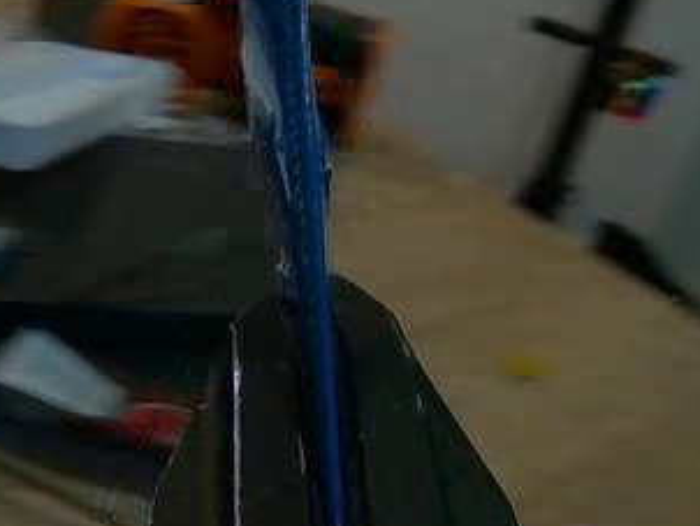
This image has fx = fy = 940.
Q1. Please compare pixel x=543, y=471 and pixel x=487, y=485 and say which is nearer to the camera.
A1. Pixel x=487, y=485.

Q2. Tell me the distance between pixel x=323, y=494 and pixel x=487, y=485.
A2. 1.3 centimetres.

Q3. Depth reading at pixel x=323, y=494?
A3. 7.5 centimetres.

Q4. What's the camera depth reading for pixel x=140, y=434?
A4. 31.6 centimetres.

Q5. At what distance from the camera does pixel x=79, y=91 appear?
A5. 43.4 centimetres.

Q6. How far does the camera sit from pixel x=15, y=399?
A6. 31.3 centimetres.

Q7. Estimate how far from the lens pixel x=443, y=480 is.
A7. 7.8 centimetres.

